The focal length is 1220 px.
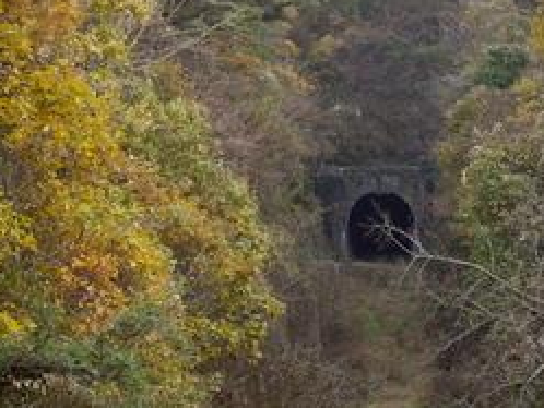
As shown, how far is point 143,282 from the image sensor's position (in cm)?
1434

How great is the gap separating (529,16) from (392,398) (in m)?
11.0

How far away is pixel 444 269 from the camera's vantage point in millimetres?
31213

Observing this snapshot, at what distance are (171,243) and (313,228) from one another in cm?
1690

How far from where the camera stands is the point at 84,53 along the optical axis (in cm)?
1592

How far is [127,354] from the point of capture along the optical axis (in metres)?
9.57

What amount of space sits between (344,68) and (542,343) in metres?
33.5

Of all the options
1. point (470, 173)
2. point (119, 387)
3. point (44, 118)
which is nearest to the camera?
point (119, 387)

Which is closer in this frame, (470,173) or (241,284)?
(241,284)

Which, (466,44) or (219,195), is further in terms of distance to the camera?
(466,44)

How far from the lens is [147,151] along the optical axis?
57.1 feet

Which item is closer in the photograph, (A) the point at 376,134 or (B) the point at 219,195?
(B) the point at 219,195

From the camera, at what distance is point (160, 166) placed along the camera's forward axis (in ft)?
58.5

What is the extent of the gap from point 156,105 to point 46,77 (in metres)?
5.89

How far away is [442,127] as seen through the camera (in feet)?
127

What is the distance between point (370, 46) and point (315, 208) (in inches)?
298

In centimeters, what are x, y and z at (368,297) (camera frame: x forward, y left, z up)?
(3551, -280, -272)

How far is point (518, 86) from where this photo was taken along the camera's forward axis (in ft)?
86.5

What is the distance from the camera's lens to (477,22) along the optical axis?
111ft

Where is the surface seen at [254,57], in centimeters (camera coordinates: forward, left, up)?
(2967, 42, 357)

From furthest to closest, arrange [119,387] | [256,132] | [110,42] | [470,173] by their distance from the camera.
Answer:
[256,132] > [470,173] > [110,42] > [119,387]

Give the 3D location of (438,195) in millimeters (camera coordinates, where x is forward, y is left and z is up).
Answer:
(35048, -4796, 254)

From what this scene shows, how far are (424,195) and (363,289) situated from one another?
433 centimetres
